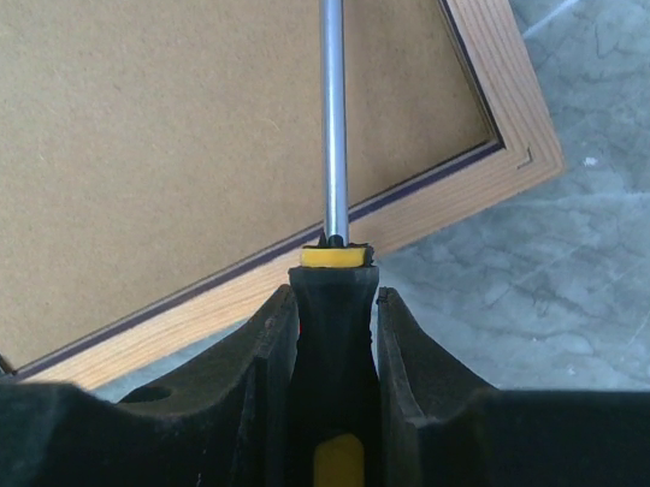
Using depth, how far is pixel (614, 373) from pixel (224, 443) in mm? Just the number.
197

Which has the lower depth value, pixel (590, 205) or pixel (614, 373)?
pixel (590, 205)

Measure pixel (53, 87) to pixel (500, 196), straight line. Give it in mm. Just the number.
135

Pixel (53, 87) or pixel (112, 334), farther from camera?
pixel (112, 334)

